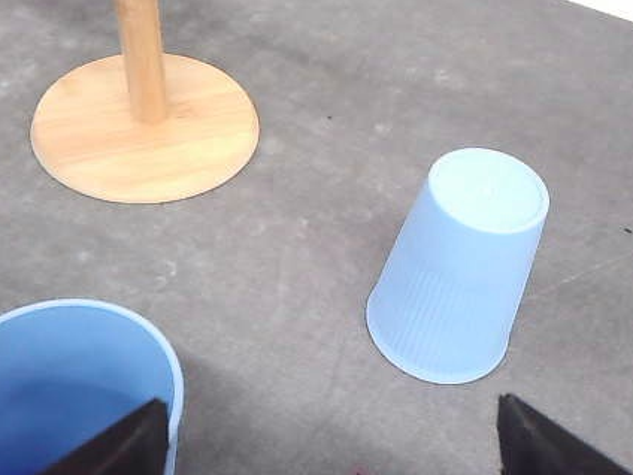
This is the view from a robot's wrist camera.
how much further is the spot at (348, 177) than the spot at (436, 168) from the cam 14.9 centimetres
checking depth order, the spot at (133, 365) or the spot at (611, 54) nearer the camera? the spot at (133, 365)
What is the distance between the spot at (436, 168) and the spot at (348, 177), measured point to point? 15.3 centimetres
